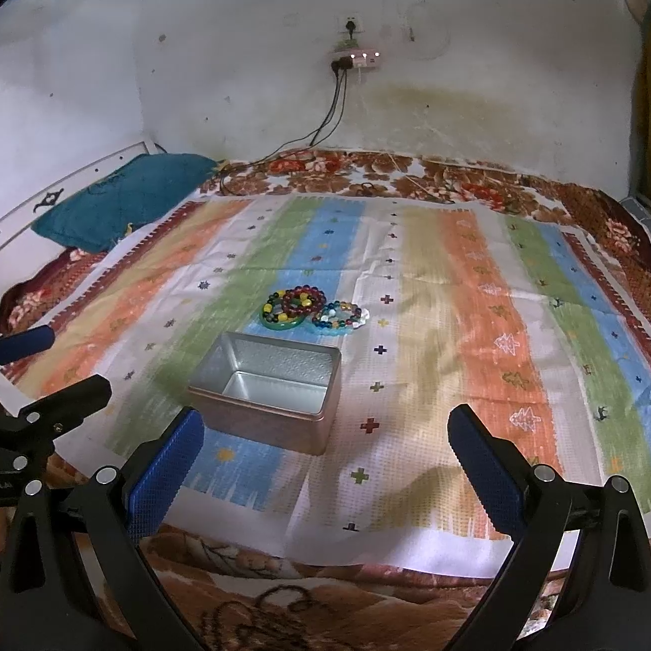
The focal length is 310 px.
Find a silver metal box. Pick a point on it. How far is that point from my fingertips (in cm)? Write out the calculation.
Where the fingertips would meet: at (332, 412), depth ≈ 12.9 cm
Silver metal box: at (266, 389), depth ≈ 35.1 cm
Ahead = object depth - fingertip depth = 35.1 - 12.9 = 22.2 cm
Right of the fingertips ≈ -7.6 cm
Down from the fingertips ≈ 3.7 cm
Straight-line distance = √(ahead² + right² + down²) = √(22.2² + (-7.6)² + 3.7²) = 23.8 cm
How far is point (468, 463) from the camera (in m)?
0.09
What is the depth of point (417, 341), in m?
0.40
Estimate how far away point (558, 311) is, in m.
0.44
